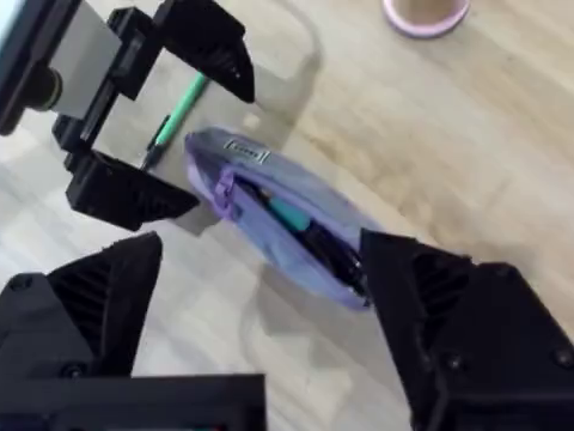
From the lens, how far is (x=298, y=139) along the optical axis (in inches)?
17.42

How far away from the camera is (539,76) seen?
0.424 metres

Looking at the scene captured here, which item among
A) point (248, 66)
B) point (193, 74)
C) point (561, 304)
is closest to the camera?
point (248, 66)

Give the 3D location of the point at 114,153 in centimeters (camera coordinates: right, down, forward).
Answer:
(-18.7, -6.7, 46.0)

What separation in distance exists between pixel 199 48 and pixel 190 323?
0.890ft

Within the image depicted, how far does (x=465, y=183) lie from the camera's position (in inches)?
16.78

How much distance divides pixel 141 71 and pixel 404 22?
267 mm

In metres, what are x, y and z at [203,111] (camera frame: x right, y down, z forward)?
(-0.088, -0.109, 0.453)

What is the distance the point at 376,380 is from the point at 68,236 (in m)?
0.350

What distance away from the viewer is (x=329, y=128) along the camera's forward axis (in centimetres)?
44.0

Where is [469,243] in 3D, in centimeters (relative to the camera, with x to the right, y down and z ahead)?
(17.0, 2.6, 42.3)

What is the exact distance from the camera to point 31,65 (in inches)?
6.14

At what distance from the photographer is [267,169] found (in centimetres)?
36.0

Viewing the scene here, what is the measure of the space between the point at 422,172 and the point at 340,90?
115mm

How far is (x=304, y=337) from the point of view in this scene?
0.433m

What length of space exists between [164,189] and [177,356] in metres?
0.191

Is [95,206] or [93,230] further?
[93,230]

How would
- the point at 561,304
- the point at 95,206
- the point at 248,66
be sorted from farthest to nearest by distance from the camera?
the point at 561,304 > the point at 248,66 > the point at 95,206

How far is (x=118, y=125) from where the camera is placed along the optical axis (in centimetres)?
46.1

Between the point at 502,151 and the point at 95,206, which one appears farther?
the point at 502,151

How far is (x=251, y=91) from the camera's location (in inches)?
14.25

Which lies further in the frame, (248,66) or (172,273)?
(172,273)

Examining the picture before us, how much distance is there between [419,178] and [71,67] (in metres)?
0.323
